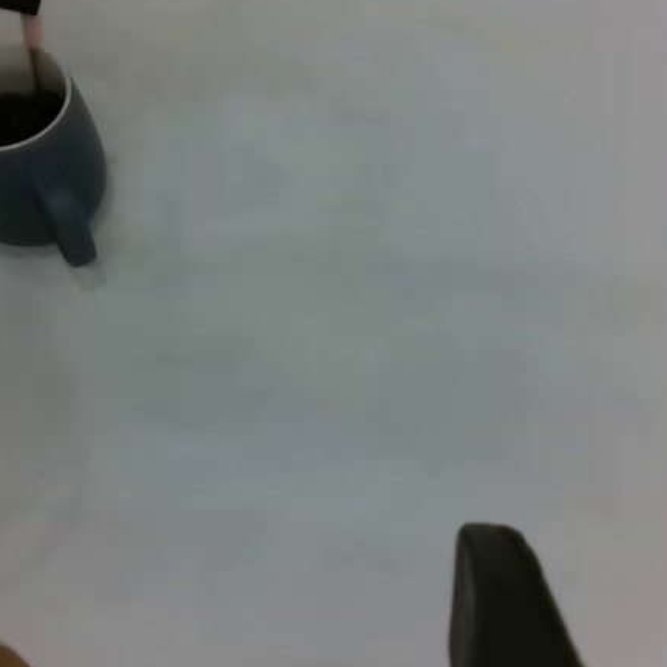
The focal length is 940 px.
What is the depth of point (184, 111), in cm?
62.3
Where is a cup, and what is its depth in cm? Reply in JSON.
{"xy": [31, 192], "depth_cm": 52.3}
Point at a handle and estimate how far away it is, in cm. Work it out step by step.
Location: (67, 216)
Endpoints: (50, 178), (86, 265)
Size in pixels = √((86 - 50)² + (265 - 178)²) = 94 px
Real size ≈ 5.4 cm
Depth = focal length · real size / size in pixels = 940 · 5.4 / 94 = 54.0 cm
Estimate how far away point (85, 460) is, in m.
0.502
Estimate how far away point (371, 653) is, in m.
0.453
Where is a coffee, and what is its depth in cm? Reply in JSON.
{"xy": [5, 119], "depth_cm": 55.5}
